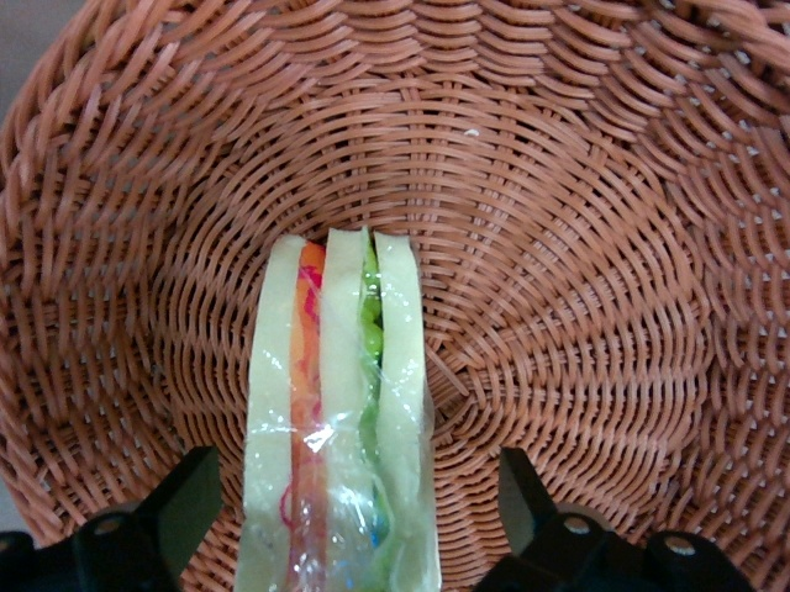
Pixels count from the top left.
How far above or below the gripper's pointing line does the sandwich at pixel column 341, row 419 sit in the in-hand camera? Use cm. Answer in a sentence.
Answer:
You need 2.7 centimetres up.
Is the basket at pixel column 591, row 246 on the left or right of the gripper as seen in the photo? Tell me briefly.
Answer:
Right, I think.
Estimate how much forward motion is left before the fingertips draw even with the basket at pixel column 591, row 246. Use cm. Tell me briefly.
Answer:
Close to 1.1 centimetres.
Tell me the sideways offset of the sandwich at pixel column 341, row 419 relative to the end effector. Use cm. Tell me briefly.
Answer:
0.3 centimetres to the left or so.
